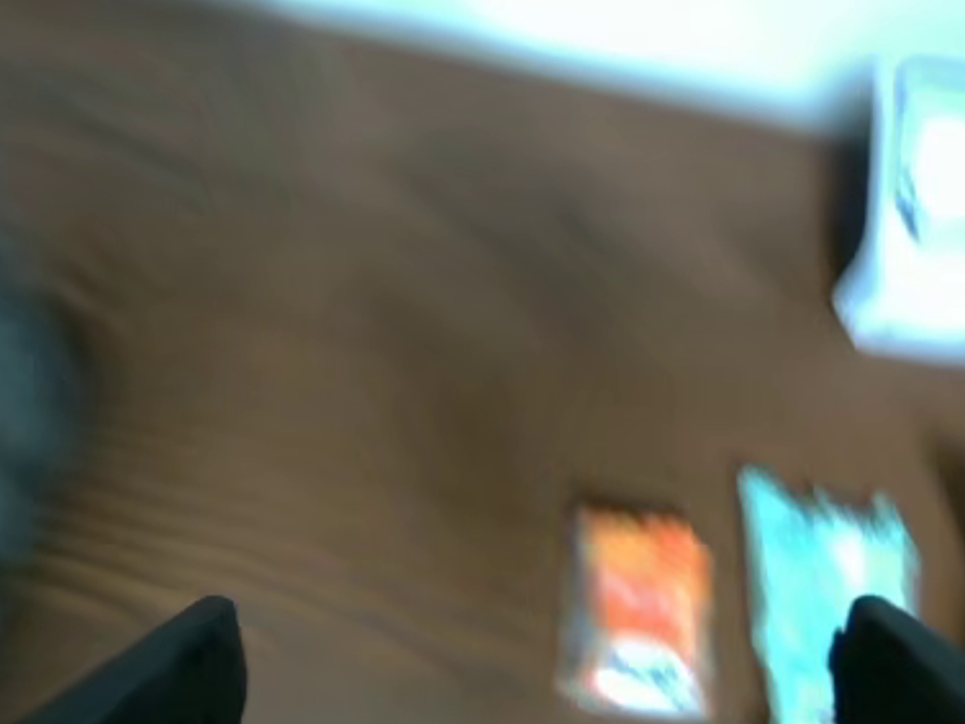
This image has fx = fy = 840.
<question>Suppose the image is cut down the middle and the two halves trade places. Would the snack bag near (637, 671) then sit in the right-hand half?
(A) no
(B) yes</question>
<answer>A</answer>
<question>Between the teal packet near (830, 553) and the image centre, which has the larger pixel x-coordinate, the object or the centre?
(A) the centre
(B) the object</question>
<answer>B</answer>
<question>If the wrist turned the camera away from the snack bag near (637, 671), would it be turning right or left?
(A) right
(B) left</question>
<answer>B</answer>
